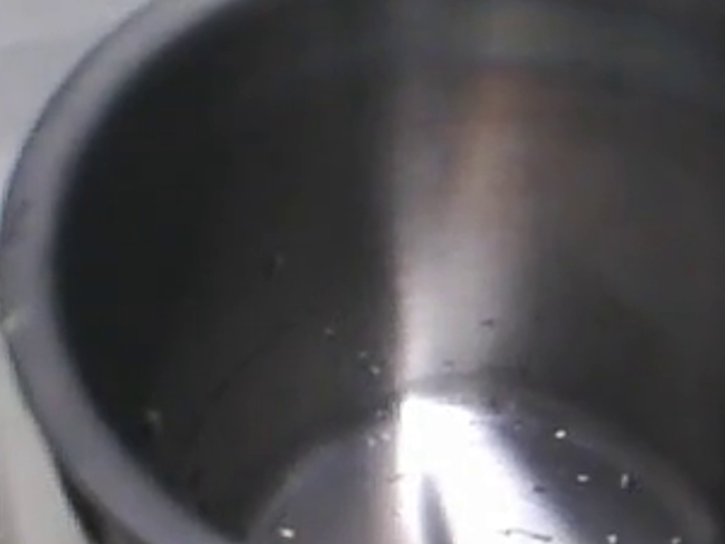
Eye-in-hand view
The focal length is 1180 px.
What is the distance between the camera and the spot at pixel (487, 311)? 13.5 cm
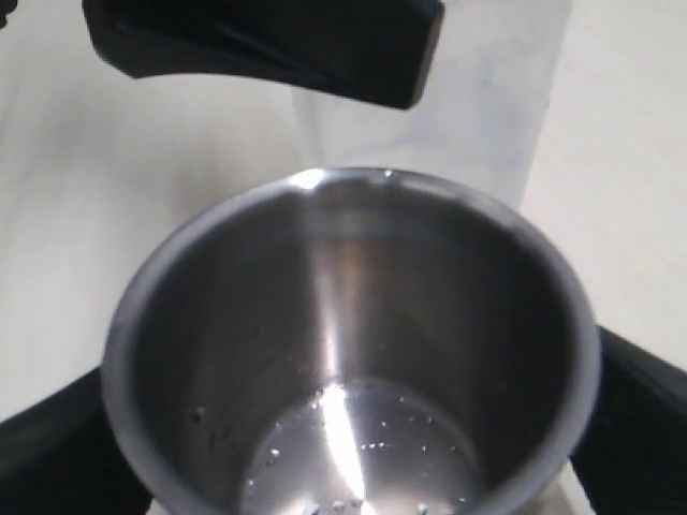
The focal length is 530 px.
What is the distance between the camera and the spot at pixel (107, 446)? 8.2 cm
